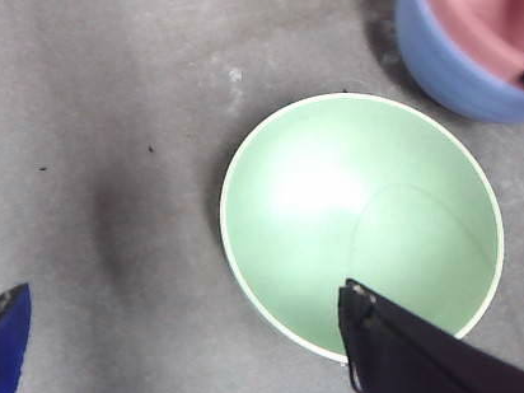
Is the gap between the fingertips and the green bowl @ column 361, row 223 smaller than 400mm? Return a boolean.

True

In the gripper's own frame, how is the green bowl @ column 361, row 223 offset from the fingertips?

111mm right, 82mm down, 233mm forward

